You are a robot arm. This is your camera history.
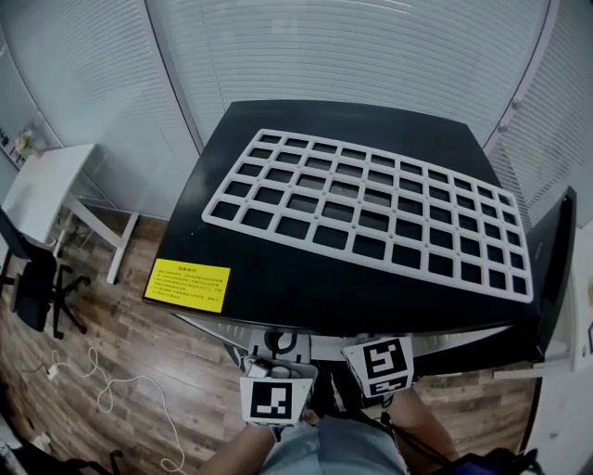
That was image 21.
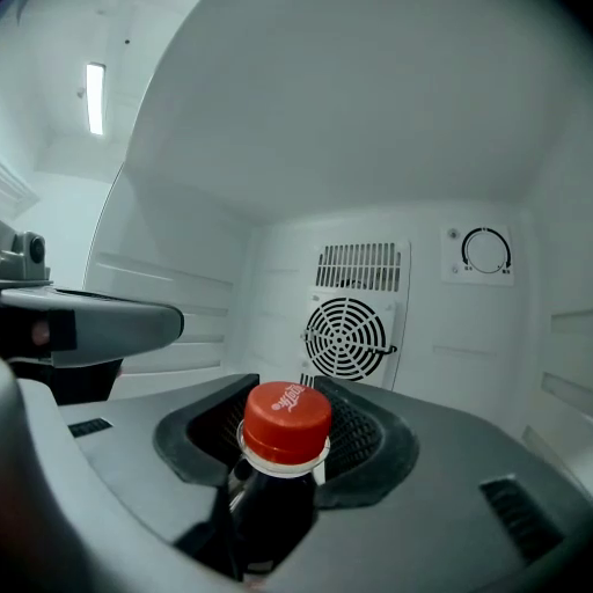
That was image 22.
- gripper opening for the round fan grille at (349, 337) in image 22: 0.083 m
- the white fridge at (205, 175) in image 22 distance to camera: 0.149 m
